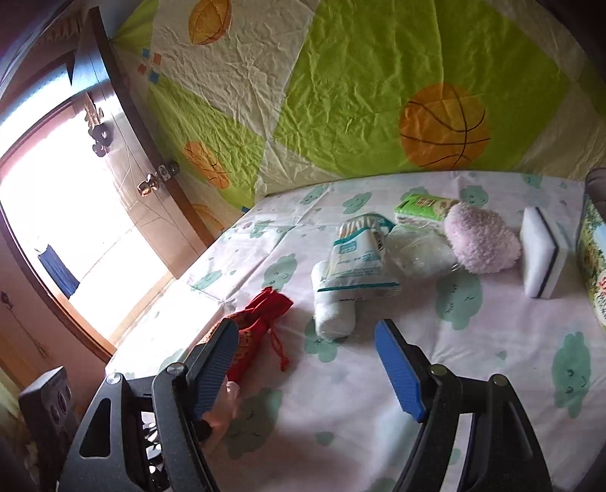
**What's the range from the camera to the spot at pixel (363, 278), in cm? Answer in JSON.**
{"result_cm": 18.2}

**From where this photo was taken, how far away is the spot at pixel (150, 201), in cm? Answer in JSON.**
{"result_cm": 74.0}

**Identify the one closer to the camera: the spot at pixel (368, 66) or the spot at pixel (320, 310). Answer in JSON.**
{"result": "spot at pixel (320, 310)"}

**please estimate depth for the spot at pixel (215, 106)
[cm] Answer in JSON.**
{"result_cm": 39.5}

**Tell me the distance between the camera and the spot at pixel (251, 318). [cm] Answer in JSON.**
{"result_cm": 21.2}

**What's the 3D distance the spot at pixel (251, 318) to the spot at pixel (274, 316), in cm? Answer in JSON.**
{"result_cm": 2.3}

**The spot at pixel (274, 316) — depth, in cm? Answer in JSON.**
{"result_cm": 22.2}

